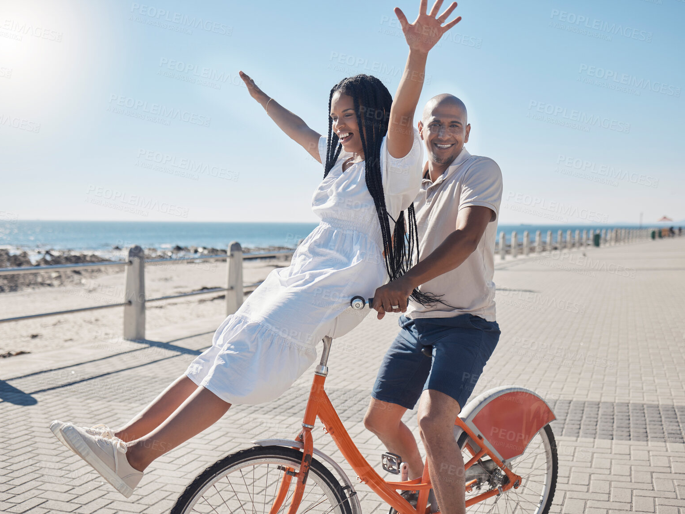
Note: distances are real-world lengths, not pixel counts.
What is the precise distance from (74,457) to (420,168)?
11.4ft

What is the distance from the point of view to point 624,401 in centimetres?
564

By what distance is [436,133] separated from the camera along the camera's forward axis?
103 inches

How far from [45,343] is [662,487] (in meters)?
10.8

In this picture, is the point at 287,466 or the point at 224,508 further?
the point at 224,508

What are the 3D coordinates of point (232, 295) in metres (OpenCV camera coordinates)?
(-1.98, 0.69, 10.49)

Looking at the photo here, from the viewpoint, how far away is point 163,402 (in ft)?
6.47

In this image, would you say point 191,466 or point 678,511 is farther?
point 191,466

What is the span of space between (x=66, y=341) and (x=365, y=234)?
431 inches

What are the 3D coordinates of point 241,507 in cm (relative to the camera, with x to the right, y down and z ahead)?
(-42, 105, 244)

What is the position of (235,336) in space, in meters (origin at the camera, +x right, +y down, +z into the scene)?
(-0.35, 0.26, 1.92)

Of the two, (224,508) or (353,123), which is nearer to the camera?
(353,123)

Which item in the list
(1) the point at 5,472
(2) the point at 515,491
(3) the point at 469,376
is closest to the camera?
(3) the point at 469,376

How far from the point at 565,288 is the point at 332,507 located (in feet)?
49.0

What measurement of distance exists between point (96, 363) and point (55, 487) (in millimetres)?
3641

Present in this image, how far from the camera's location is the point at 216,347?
200cm

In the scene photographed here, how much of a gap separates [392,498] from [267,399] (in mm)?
917

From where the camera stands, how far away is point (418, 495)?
254 cm

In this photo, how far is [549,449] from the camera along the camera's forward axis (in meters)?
3.07

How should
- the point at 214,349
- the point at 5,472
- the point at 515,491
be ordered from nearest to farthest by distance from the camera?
the point at 214,349 → the point at 515,491 → the point at 5,472

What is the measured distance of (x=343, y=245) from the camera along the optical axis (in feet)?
6.87

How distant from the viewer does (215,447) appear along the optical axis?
4.34 metres

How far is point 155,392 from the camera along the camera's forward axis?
5.81m
